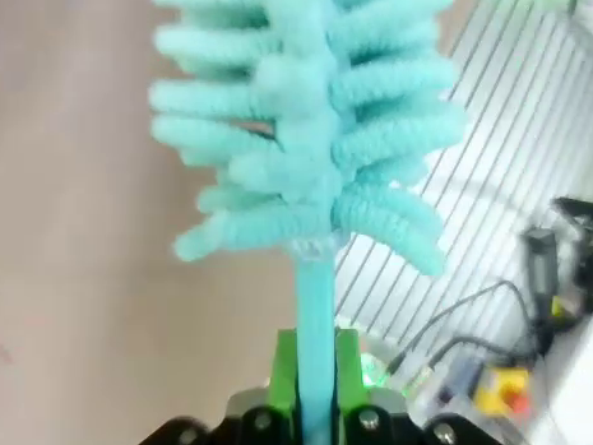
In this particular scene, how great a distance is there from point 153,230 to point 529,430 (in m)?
0.678

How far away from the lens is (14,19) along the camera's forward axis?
32.1 cm

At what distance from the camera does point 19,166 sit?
34.8cm

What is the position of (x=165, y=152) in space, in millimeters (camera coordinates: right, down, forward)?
(-113, -61, 384)

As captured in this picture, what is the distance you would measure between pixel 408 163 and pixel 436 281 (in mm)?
589

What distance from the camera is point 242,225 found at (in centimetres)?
9.5

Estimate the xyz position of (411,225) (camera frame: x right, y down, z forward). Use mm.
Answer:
(26, 0, 101)

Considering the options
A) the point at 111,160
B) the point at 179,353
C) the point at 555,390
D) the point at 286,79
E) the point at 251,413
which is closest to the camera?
the point at 286,79

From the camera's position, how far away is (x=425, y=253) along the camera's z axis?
10.1cm

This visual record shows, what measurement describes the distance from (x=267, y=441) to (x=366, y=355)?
0.561m

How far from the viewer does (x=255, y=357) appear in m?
0.442

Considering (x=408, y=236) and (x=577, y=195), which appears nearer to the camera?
(x=408, y=236)

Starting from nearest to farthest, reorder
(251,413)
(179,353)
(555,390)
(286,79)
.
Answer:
(286,79)
(251,413)
(179,353)
(555,390)

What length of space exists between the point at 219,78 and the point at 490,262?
2.211ft

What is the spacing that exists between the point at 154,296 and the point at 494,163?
517 millimetres

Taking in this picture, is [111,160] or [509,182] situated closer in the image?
[111,160]

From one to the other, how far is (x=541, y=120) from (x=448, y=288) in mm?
314

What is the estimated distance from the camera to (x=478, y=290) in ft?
2.240

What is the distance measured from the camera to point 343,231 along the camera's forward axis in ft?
0.339

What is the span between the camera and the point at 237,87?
0.091m

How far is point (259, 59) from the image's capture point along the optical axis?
0.089 meters

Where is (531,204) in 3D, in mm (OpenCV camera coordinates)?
(380, -32, 687)

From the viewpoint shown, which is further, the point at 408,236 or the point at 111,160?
the point at 111,160
